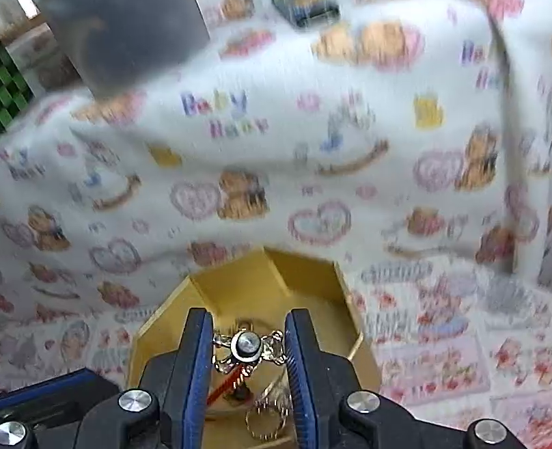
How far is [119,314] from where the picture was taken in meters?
0.29

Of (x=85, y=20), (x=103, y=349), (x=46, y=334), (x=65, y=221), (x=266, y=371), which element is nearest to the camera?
(x=85, y=20)

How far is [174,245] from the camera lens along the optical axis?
25.0cm

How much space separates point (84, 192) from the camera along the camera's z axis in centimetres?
22.5

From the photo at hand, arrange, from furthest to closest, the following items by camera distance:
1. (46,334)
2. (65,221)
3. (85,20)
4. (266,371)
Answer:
(46,334) → (65,221) → (266,371) → (85,20)

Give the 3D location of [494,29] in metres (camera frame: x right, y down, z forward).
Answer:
(0.100, -0.086, 0.156)

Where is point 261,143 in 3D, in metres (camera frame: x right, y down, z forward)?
(-0.006, -0.038, 0.196)

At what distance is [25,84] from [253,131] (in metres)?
0.23

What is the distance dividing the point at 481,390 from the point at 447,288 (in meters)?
0.07

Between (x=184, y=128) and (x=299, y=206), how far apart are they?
0.255 feet

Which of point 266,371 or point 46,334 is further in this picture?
point 46,334

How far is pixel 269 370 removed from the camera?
213 millimetres

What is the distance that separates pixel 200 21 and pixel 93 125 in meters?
0.08

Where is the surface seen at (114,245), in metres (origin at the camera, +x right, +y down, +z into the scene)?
(-0.101, 0.013, 0.250)

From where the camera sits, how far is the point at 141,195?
227 millimetres

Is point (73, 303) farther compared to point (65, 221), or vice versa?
point (73, 303)

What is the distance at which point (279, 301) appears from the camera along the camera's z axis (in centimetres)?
25.1

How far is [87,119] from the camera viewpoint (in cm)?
19.6

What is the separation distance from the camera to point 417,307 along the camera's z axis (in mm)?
226

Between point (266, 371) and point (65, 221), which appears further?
point (65, 221)

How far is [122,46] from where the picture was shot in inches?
7.34

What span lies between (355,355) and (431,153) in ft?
0.34

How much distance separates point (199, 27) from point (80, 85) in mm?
106
